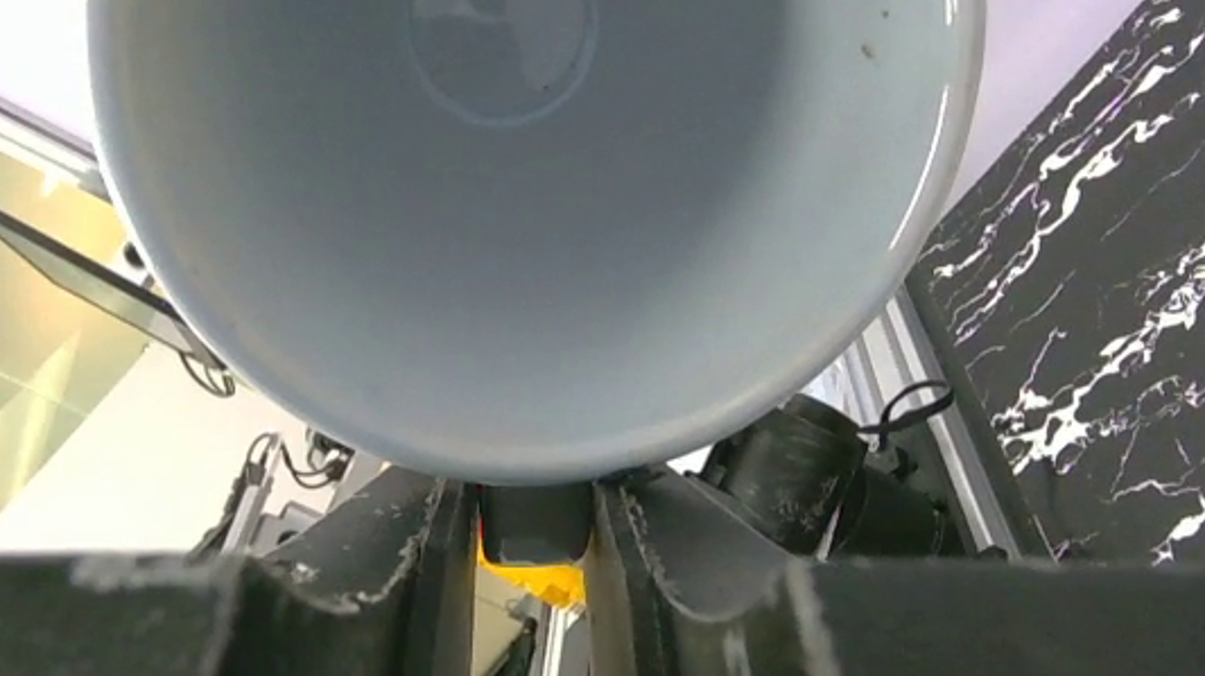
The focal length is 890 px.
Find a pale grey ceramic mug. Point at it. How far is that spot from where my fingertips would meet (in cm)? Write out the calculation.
Where the fingertips would meet: pixel (531, 403), depth: about 14.9 cm
Pale grey ceramic mug: pixel (536, 68), depth: about 11.3 cm
Ahead = object depth - fingertip depth = 11.3 - 14.9 = -3.6 cm
Right of the fingertips: about 0.1 cm
Down from the fingertips: about -4.7 cm
Total distance = sqrt(ahead^2 + right^2 + down^2) = sqrt((-3.6)^2 + 0.1^2 + (-4.7)^2) = 5.9 cm
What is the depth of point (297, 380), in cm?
9.3
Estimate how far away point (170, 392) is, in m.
2.595
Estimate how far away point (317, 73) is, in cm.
10.5
